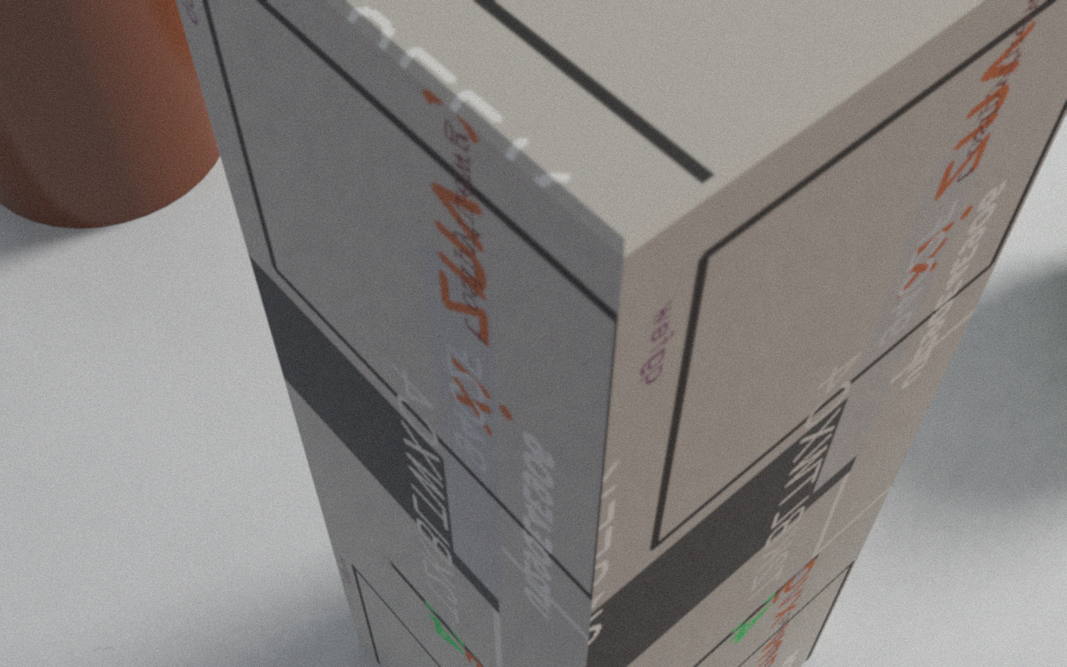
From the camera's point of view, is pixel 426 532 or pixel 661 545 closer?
pixel 661 545

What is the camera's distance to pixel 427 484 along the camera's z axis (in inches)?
6.74

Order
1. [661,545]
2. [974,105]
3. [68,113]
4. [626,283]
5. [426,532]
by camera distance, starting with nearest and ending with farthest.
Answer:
[626,283], [974,105], [661,545], [426,532], [68,113]

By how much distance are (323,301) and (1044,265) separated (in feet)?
0.809

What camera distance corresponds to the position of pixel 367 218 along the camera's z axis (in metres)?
0.132

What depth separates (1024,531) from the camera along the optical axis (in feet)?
0.996

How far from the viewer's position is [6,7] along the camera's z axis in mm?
292

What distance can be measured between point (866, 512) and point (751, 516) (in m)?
0.060

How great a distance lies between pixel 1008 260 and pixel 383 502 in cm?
21.7

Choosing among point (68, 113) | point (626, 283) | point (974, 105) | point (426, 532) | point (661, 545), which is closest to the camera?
point (626, 283)

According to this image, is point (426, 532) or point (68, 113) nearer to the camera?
point (426, 532)

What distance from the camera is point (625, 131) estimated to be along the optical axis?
101 millimetres

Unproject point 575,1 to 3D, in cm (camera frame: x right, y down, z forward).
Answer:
(0.3, -2.7, 10.9)

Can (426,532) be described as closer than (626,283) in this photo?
No

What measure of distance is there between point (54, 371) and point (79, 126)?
61 mm

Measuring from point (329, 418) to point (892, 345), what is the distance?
81 mm

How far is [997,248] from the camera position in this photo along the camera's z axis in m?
0.167

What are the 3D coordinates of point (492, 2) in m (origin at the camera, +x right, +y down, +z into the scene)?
(-0.003, -0.027, 0.109)

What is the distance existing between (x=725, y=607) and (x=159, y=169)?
0.711ft

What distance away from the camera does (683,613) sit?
17.8 centimetres

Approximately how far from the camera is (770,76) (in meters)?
0.104

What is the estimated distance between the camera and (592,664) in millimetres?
162

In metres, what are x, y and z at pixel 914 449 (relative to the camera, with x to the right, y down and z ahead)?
(0.091, 0.028, 0.316)
